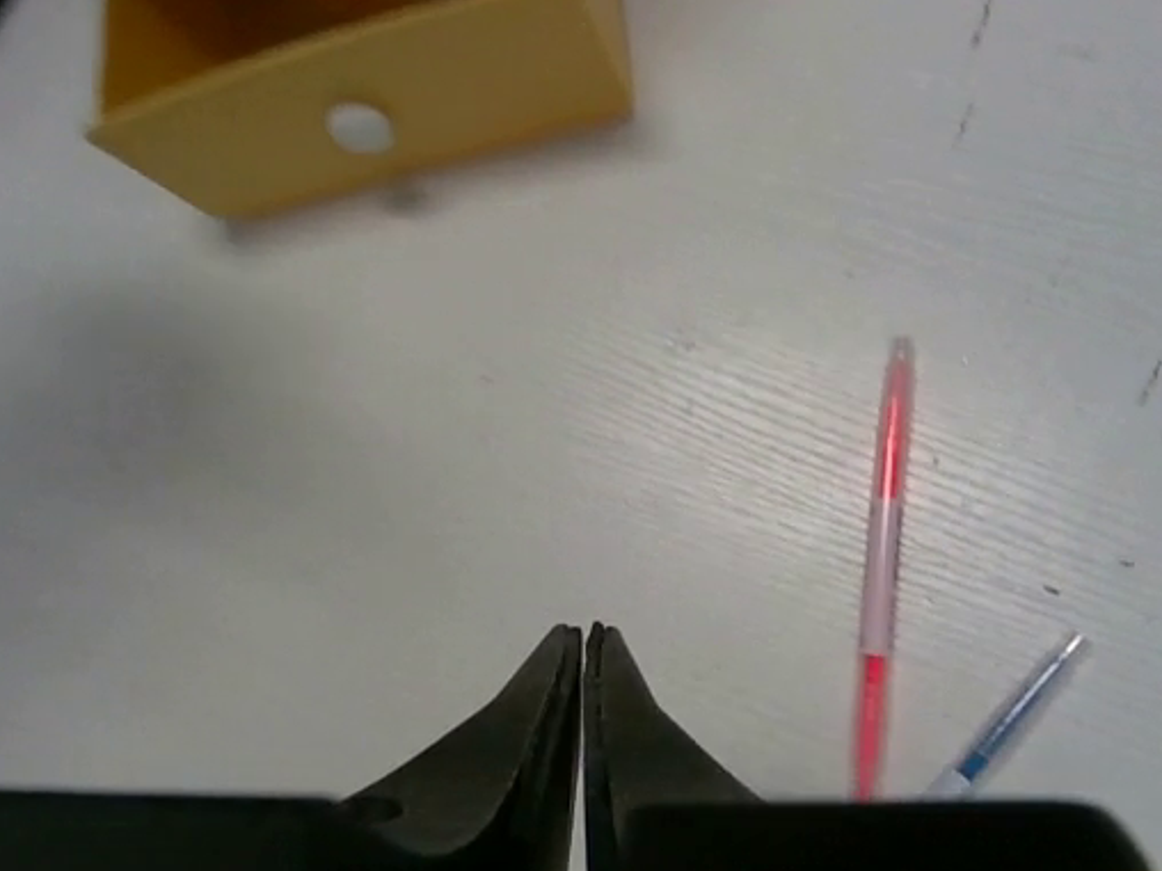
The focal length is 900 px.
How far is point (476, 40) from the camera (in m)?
0.280
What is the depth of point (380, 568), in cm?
32.9
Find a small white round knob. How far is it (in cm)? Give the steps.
Location: (360, 129)
Opposite edges: (328, 129), (392, 129)
Span in pixels = 392 - 328 = 64 px
True span: about 2.2 cm
Depth = focal length * true span / span in pixels = 900 * 2.2 / 64 = 30.9 cm
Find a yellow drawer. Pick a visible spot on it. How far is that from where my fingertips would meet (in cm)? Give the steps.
Where the fingertips would meet: at (584, 648), depth: about 14.9 cm
Yellow drawer: at (259, 106), depth: about 30.2 cm
Forward = object depth - fingertip depth = 30.2 - 14.9 = 15.3 cm
Right of the fingertips: about -11.7 cm
Down from the fingertips: about -16.7 cm
Straight-line distance = sqrt(forward^2 + right^2 + down^2) = sqrt(15.3^2 + (-11.7)^2 + (-16.7)^2) = 25.5 cm
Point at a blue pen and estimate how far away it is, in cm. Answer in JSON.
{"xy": [991, 746], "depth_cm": 26.1}
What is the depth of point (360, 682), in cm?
32.6
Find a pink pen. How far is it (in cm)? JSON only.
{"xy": [893, 430], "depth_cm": 28.0}
